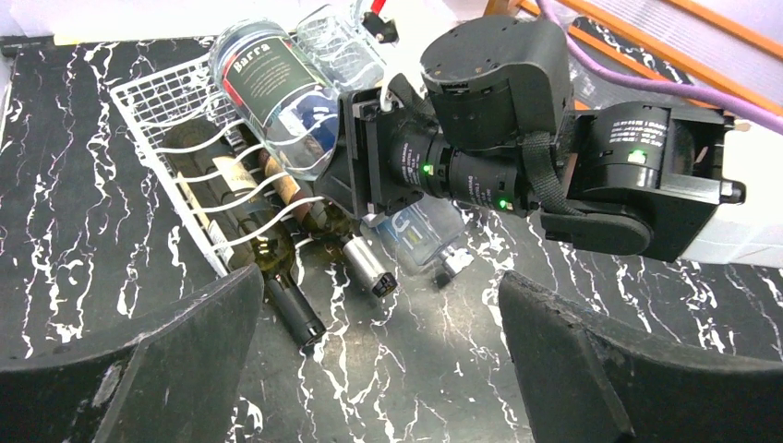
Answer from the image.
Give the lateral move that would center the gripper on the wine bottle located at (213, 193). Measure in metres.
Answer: 0.181 metres left.
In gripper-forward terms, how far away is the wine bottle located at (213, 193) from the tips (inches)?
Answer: 8.6 inches.
